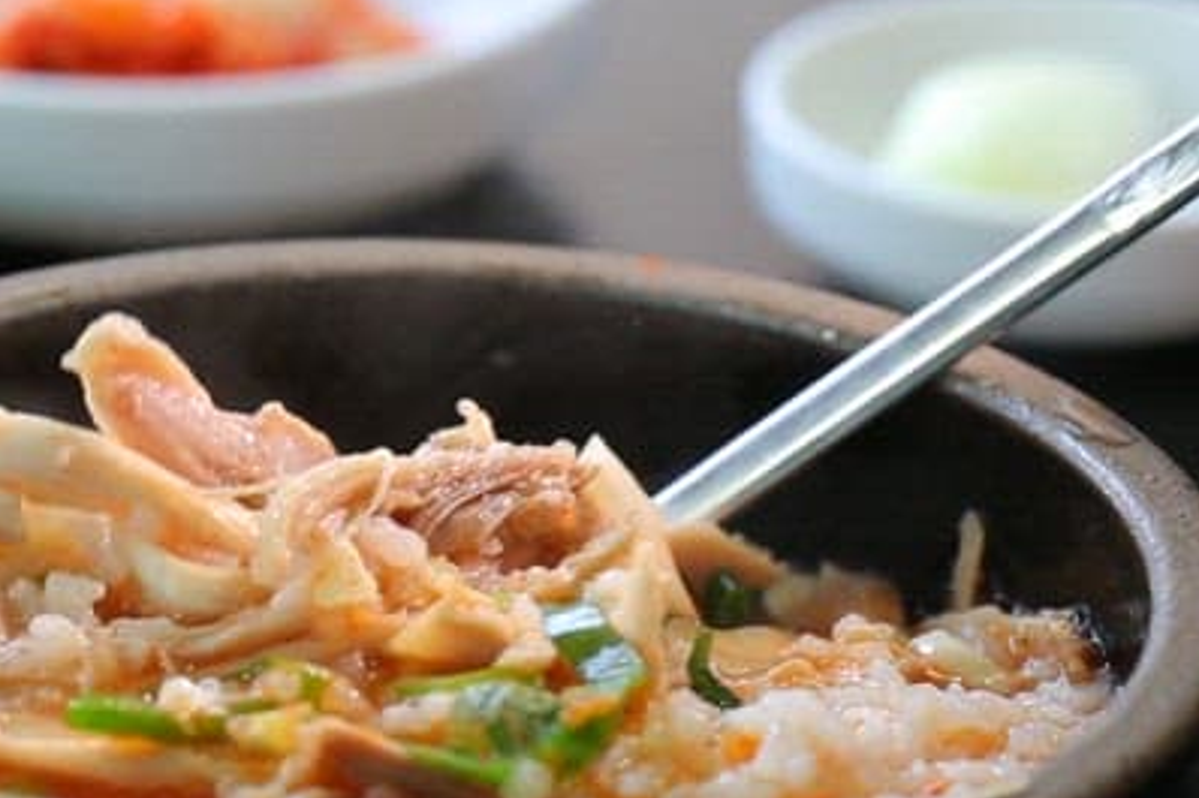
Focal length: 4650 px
Which is more close to camera, the chopped green onion at (140, 721) or the metal spoon at (998, 290)?
Answer:
The chopped green onion.
If you measured the chopped green onion at (140, 721) with a tape, what would you get along its longest side?
Answer:
1.6 centimetres.
